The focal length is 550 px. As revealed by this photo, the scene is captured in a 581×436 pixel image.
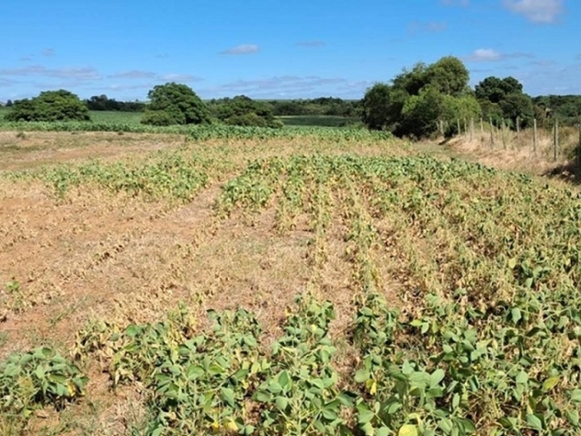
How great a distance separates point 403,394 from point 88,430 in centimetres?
213

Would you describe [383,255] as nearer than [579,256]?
No

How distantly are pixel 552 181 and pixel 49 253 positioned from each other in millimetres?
11038

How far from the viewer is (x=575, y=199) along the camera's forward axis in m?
9.37

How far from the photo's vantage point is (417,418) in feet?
9.31

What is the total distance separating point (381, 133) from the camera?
33.4 metres

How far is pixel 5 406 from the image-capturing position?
3.66 metres

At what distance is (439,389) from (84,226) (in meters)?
7.81

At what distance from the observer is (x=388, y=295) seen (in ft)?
19.8

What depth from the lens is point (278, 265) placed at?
7062 millimetres

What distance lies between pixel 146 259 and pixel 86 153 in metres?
18.8

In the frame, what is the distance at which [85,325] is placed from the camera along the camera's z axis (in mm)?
5239

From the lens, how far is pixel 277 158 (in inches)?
677

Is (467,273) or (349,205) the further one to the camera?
(349,205)

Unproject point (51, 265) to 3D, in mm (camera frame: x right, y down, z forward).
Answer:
(-3222, 639, 7340)

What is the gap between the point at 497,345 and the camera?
12.5ft

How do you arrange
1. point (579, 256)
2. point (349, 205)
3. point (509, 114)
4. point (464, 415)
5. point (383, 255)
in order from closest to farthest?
point (464, 415)
point (579, 256)
point (383, 255)
point (349, 205)
point (509, 114)

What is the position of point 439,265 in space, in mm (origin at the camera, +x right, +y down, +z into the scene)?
(1817, 577, 6824)

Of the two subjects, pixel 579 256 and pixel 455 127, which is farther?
pixel 455 127

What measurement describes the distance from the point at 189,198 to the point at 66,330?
21.1ft

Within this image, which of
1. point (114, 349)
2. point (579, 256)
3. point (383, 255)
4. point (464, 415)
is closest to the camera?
point (464, 415)

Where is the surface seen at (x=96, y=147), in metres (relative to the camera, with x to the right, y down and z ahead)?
(-9.85, -3.56, 27.61)

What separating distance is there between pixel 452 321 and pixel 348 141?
2376 centimetres
